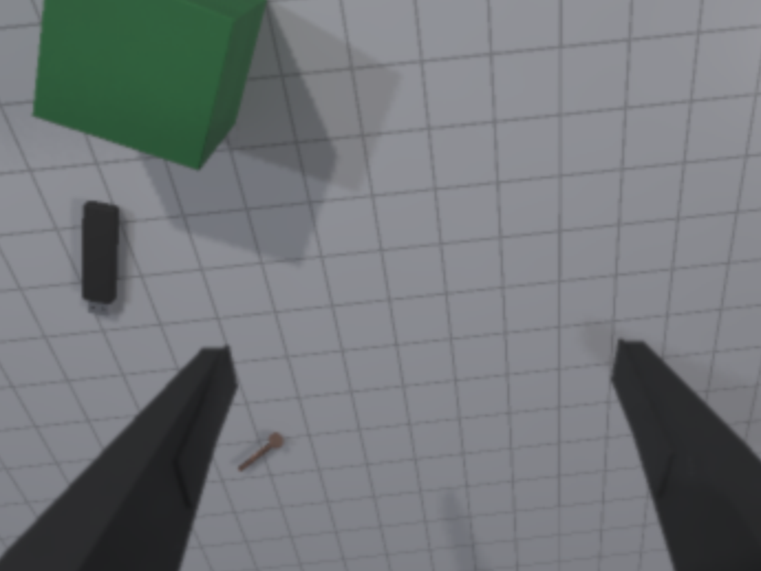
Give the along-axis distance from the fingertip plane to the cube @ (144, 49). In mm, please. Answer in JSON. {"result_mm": 63}
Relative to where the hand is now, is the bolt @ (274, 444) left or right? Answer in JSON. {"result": "left"}
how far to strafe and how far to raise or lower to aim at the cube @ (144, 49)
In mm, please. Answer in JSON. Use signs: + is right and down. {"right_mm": -69, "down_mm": -50}
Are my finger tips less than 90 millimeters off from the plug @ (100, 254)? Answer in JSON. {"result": false}
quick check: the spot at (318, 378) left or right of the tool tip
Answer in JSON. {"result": "left"}
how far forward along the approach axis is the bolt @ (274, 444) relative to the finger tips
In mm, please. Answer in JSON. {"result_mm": 99}
